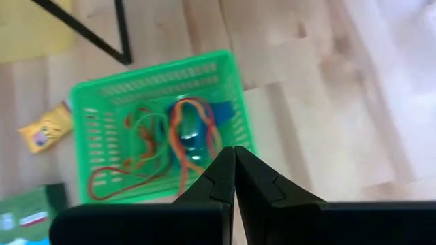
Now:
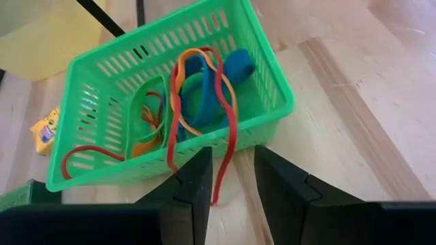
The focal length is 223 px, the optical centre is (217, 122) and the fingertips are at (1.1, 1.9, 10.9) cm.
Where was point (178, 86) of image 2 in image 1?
[176, 125]
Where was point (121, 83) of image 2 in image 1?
[115, 99]
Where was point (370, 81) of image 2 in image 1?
[308, 126]
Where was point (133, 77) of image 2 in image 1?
[127, 96]
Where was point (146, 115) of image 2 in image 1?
[140, 131]
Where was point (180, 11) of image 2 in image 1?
[179, 62]
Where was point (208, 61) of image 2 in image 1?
[202, 113]
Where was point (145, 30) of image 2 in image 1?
[147, 72]
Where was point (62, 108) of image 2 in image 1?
[74, 133]
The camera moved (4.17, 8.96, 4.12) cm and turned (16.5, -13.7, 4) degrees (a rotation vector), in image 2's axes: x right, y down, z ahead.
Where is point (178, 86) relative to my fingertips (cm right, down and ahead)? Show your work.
Same point in image 1: (176, 125)
Lens distortion: small
Without the rotation = (176, 125) rotated by (-16.5, 13.7, -4) degrees = (232, 192)
Shift in y = 192 - 86 = 106 px
Pixels from centre = 192 - 122 = 70 px
Depth = (focal length * move down - pixels from centre * move ahead) / shift = (223 * 8.96 - 70 * 4.12) / 106 = (1998.08 - 288.4) / 106 = 1709.68 / 106 = 16.1 cm
Right of the camera = (x - centre x) * depth / focal length = (178 - 217) * 16.1 / 223 = -2.8 cm
Down from the camera = (y - centre y) * depth / focal length = (86 - 122) * 16.1 / 223 = -2.6 cm
From the fingertips = (right, down, depth) - fingertips = (-2.8, -2.6, 16.1) - (1.1, 1.9, 10.9) = (-3.9, -4.5, 5.2) cm
Between the fingers? no
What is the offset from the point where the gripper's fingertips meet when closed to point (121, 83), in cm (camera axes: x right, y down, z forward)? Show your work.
Same point in image 1: (115, 99)
Lens distortion: small
Without the rotation = (115, 99) rotated by (-16.5, 13.7, -4) degrees = (174, 168)
Shift in y = 168 - 83 = 85 px
Pixels from centre = 168 - 122 = 46 px
Depth = (focal length * move down - pixels from centre * move ahead) / shift = (223 * 8.96 - 46 * 4.12) / 85 = (1998.08 - 189.52) / 85 = 1808.56 / 85 = 21.3 cm
Right of the camera = (x - centre x) * depth / focal length = (121 - 217) * 21.3 / 223 = -9.2 cm
Down from the camera = (y - centre y) * depth / focal length = (83 - 122) * 21.3 / 223 = -3.7 cm
From the fingertips = (right, down, depth) - fingertips = (-9.2, -3.7, 21.3) - (1.1, 1.9, 10.9) = (-10.3, -5.6, 10.4) cm
Between the fingers? no
